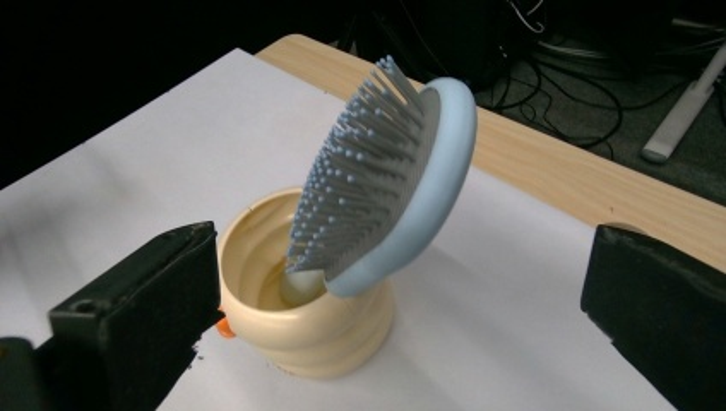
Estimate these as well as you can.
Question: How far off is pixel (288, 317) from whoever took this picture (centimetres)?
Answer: 18.6 cm.

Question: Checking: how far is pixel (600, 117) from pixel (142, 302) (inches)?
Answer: 60.0 in.

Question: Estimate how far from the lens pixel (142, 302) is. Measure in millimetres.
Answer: 61 mm.

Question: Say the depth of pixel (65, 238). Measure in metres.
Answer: 0.377 m.

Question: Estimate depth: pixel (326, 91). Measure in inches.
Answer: 19.5 in.

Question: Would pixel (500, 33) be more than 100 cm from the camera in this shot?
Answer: Yep.

